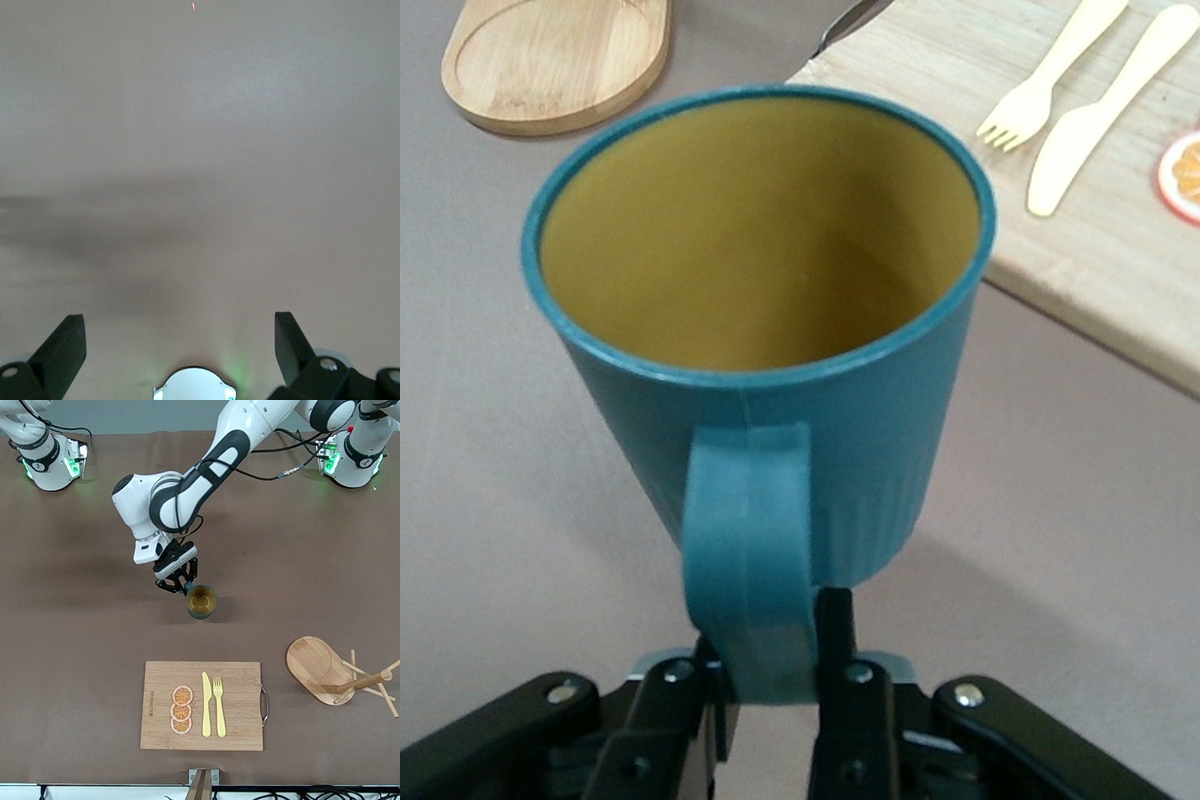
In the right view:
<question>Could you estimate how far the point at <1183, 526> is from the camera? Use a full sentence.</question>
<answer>In this image, the depth of the point at <1183, 526> is roughly 23.8cm.</answer>
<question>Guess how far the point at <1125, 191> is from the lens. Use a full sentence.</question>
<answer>The distance between the camera and the point at <1125, 191> comes out to 29.7cm.</answer>
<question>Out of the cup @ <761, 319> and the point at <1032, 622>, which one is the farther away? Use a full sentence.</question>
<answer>Of the pair the cup @ <761, 319> and the point at <1032, 622>, the one farther out is the point at <1032, 622>.</answer>
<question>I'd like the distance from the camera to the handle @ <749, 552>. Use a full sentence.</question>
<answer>The handle @ <749, 552> lies at roughly 8.8cm from the camera.</answer>
